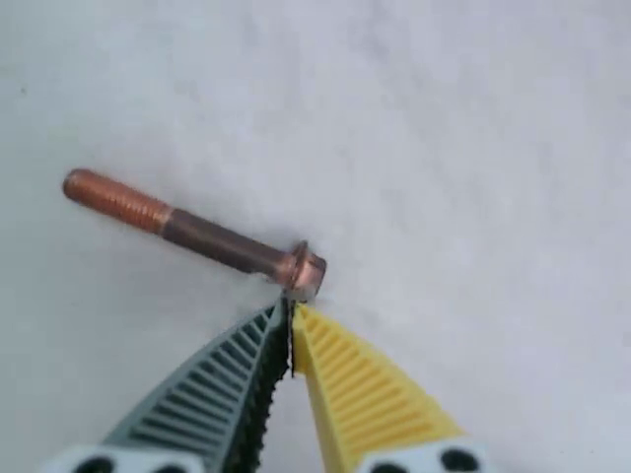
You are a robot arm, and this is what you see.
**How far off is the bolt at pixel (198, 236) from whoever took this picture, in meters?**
About 0.132 m

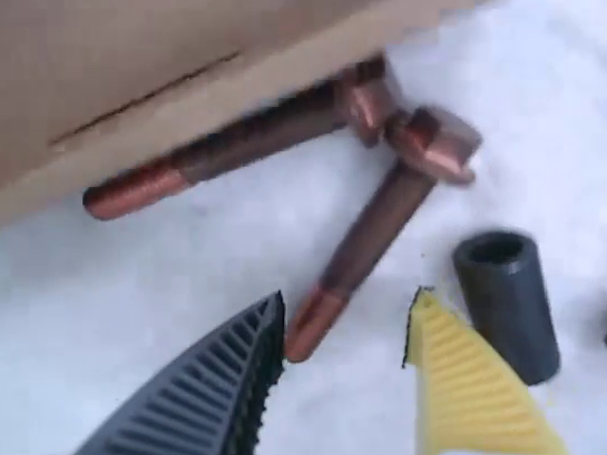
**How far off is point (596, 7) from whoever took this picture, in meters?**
About 0.104 m

